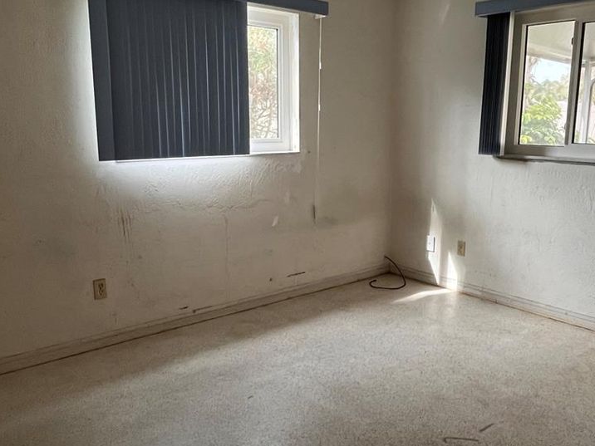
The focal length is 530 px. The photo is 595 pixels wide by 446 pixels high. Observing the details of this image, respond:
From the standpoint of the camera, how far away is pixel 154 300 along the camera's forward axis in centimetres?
303

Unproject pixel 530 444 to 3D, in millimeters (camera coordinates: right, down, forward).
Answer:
(886, 843, 1960)

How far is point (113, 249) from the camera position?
2.85 m

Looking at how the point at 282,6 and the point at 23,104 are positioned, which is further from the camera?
the point at 282,6

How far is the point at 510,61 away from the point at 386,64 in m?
0.96

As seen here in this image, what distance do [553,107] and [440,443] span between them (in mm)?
2200

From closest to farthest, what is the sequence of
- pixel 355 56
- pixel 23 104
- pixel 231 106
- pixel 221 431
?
pixel 221 431, pixel 23 104, pixel 231 106, pixel 355 56

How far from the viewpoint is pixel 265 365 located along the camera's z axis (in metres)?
2.65

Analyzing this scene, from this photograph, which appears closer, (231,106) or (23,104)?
(23,104)

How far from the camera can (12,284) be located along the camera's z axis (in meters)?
2.57

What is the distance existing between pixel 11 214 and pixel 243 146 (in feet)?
4.09

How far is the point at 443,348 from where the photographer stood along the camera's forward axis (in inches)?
111

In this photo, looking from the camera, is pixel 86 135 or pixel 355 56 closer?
pixel 86 135

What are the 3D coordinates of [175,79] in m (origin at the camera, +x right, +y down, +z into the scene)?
(-0.64, -0.76, 2.83)

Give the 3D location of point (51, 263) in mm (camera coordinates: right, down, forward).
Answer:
(-1197, 198, 2662)

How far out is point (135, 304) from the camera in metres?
2.97

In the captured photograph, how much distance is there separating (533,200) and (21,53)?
2913 millimetres

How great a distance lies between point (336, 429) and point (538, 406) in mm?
896

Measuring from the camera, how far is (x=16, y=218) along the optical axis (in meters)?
2.53

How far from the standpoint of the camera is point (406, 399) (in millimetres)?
2297

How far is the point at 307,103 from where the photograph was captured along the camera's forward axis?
11.5 feet

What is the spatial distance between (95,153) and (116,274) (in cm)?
65

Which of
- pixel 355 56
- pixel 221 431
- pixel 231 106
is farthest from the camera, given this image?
pixel 355 56
